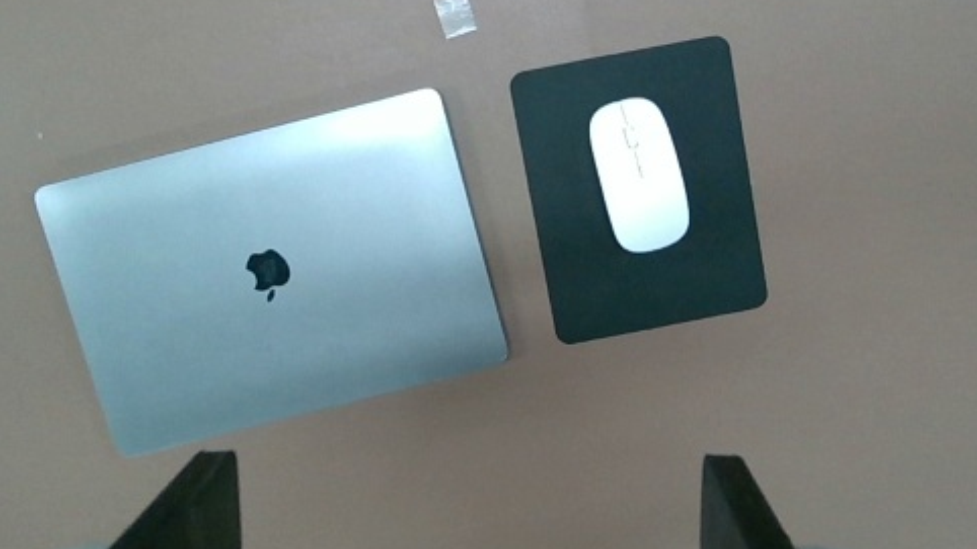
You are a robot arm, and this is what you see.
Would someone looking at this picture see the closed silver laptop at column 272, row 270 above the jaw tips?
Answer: yes
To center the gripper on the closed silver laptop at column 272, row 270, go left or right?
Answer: left
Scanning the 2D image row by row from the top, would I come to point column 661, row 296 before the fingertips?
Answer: yes
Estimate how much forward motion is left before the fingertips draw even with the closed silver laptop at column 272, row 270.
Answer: around 40 centimeters
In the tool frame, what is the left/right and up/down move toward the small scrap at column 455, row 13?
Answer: 4 centimeters to the left / 14 centimeters up
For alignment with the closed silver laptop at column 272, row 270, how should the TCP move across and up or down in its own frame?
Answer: 17 centimeters to the left / 4 centimeters down
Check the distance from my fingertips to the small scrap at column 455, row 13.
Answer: around 44 centimeters
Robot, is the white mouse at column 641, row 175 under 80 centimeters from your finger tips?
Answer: yes
